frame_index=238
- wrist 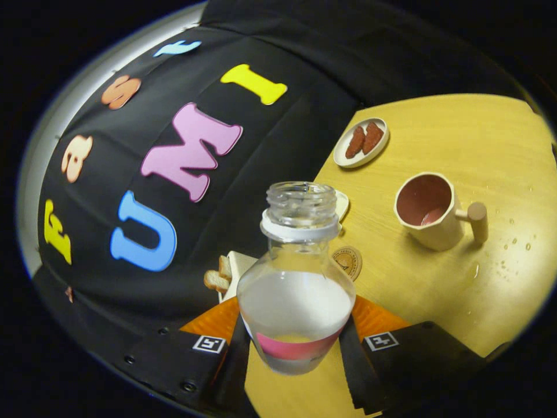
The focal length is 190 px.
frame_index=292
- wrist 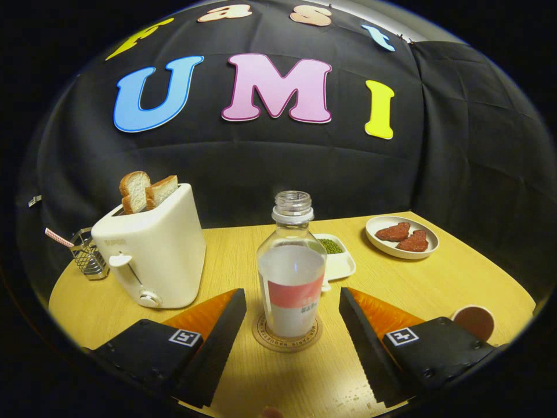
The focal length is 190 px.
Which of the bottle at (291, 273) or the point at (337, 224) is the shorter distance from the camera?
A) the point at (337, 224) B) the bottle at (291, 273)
B) the bottle at (291, 273)
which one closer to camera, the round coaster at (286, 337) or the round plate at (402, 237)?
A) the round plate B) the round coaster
B) the round coaster
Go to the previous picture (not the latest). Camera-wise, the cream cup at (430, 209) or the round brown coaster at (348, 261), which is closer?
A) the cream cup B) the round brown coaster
A) the cream cup
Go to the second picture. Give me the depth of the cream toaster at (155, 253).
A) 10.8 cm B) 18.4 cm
B) 18.4 cm
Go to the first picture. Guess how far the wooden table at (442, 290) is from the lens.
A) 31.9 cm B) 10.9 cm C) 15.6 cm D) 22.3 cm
C) 15.6 cm
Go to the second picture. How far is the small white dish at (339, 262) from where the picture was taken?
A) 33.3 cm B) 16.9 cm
A) 33.3 cm
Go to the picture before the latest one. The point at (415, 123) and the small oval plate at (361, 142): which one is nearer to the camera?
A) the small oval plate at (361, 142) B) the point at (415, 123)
B) the point at (415, 123)
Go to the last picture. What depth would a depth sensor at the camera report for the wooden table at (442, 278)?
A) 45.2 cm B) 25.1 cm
B) 25.1 cm
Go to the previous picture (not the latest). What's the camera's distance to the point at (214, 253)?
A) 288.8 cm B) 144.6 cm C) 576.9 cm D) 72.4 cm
D) 72.4 cm
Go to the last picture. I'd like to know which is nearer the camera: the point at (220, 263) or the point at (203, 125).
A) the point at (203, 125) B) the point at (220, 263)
B) the point at (220, 263)
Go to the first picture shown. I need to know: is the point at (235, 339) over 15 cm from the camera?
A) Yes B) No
B) No
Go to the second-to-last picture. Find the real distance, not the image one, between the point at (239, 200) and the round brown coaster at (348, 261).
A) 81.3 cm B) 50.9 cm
B) 50.9 cm
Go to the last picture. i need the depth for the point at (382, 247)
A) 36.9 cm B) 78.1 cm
A) 36.9 cm
